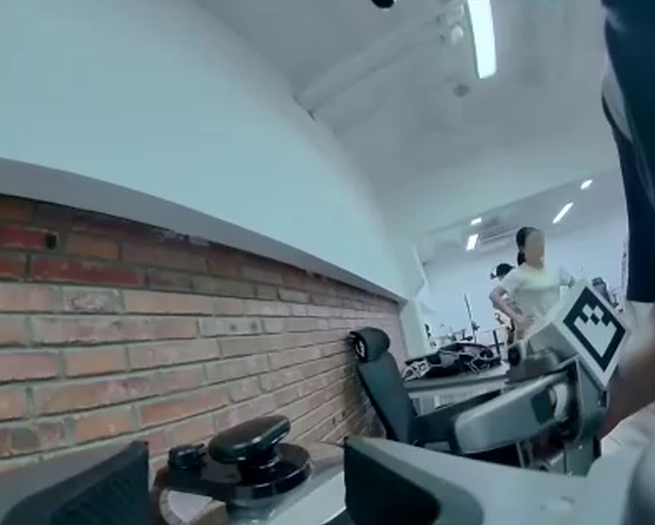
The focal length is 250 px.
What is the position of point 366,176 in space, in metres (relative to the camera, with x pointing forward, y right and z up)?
(3.240, 0.502, 1.062)

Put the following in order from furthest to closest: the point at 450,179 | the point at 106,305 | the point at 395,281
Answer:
the point at 450,179
the point at 395,281
the point at 106,305

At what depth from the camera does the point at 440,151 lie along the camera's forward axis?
303.3cm

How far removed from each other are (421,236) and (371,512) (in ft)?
10.78

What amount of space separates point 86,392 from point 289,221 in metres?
0.74

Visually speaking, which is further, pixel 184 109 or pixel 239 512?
pixel 184 109

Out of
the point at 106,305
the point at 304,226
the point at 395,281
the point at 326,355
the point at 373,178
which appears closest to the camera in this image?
the point at 106,305

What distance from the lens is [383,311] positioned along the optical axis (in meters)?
2.27

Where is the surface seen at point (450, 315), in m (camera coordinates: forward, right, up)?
(5.266, 2.609, -1.006)

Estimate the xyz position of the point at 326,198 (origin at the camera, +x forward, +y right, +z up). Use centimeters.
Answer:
(134.1, 0.1, 33.2)

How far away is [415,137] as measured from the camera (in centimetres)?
305.4

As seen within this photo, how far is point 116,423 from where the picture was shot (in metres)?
0.27

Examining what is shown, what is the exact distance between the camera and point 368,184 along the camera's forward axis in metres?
3.12

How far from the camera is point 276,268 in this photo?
93.8cm

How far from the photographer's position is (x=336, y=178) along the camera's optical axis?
174.8cm

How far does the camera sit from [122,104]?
1.288 feet

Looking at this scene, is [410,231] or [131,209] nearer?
[131,209]

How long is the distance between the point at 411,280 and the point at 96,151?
9.868 ft

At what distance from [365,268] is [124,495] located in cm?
152.0

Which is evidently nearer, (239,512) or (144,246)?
(239,512)

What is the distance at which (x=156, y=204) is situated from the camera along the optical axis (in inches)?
16.49

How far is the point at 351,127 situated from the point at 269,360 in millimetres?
2570

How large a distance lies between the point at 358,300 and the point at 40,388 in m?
1.65
